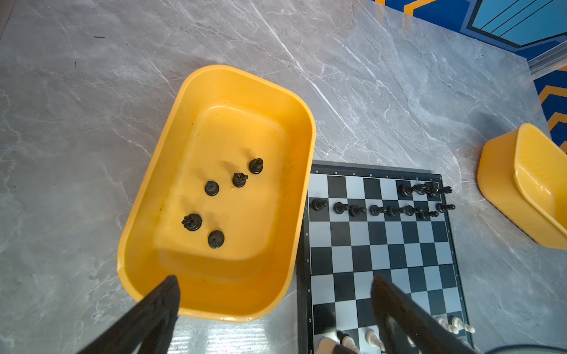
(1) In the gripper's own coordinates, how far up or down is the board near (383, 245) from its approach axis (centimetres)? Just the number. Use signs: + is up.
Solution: -13.6
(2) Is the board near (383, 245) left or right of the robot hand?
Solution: right
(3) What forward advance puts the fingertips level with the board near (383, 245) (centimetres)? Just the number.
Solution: 15.8
